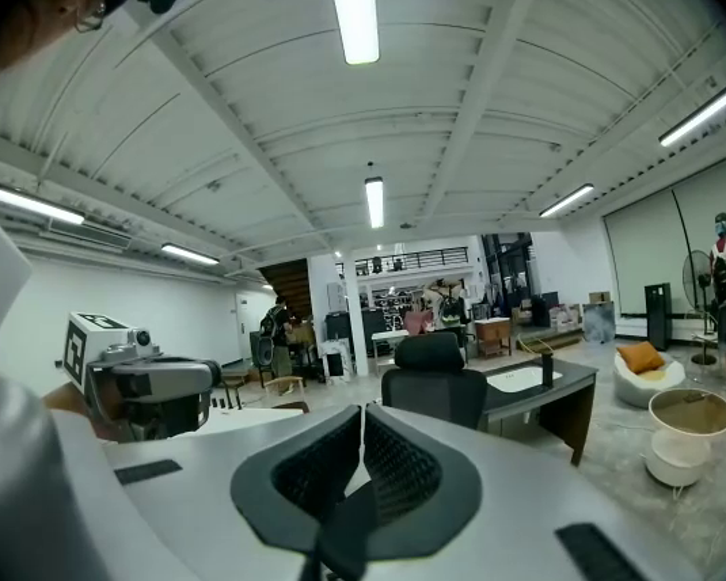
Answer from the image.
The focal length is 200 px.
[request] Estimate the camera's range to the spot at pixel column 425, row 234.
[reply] That's 4.22 m.
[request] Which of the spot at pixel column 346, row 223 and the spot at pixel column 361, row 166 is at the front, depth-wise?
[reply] It's the spot at pixel column 361, row 166.
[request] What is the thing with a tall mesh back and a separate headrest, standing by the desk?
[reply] An office chair
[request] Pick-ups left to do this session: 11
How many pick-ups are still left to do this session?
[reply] 11 pick-ups
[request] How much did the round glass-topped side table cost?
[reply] I can't tell its price from the photo.
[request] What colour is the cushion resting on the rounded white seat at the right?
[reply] The cushion is orange.
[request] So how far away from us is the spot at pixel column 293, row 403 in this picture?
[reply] 1.85 m, roughly.
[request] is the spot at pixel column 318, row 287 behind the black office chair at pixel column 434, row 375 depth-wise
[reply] yes
